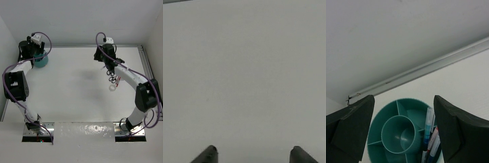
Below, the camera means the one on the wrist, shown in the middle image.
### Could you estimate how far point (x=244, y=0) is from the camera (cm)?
44.1

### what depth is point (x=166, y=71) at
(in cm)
44.3

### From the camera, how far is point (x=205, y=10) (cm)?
46.0

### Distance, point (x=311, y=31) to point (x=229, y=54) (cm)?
12.9

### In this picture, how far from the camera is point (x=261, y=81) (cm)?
38.1

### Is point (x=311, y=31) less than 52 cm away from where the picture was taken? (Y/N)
Y

